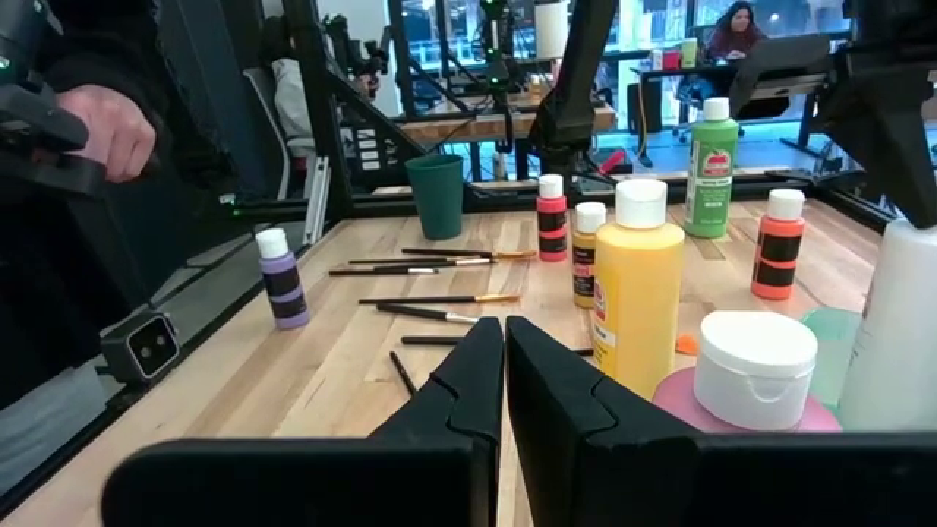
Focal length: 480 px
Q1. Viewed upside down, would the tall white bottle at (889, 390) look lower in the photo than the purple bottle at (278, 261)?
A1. No.

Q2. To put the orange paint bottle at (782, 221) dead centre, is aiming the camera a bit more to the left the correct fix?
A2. No.

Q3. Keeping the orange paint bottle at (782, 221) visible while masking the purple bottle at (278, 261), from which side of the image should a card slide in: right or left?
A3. Left.

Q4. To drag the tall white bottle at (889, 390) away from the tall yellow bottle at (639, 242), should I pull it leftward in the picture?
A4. No.

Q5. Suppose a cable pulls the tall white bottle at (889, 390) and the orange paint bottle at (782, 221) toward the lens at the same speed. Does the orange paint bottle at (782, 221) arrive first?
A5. No.

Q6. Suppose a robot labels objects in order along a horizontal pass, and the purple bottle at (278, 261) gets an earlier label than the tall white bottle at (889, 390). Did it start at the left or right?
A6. Left.

